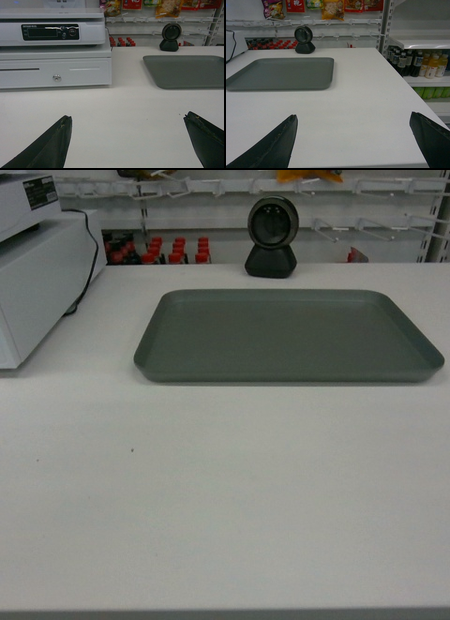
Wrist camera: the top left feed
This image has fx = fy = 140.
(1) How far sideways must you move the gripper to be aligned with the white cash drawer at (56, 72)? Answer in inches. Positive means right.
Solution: -6.3
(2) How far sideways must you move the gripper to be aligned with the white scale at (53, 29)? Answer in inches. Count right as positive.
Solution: -5.9
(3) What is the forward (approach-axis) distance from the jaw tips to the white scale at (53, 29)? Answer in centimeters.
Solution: 27.6
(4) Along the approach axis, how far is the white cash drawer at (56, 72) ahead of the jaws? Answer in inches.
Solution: 10.6
